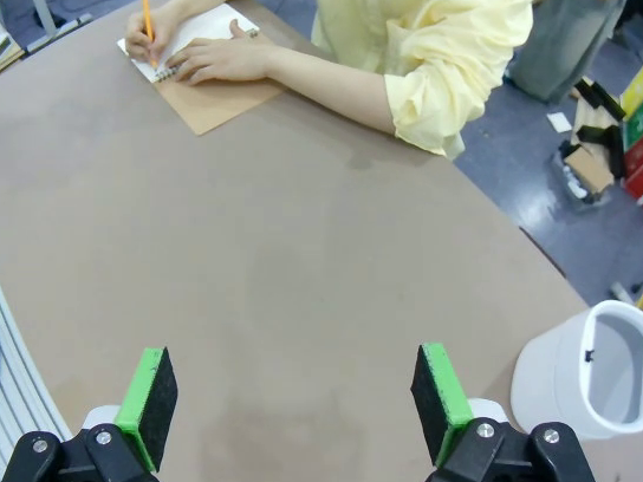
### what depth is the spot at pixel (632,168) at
From where the picture was taken, the spot at pixel (632,168) is about 177 centimetres away.

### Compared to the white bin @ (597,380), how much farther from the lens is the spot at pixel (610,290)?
The distance from the camera to the spot at pixel (610,290) exceeds that to the white bin @ (597,380) by 114 centimetres.

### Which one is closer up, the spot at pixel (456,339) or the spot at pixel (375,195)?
Of the spot at pixel (456,339) and the spot at pixel (375,195), the one in front from the camera's view is the spot at pixel (456,339).

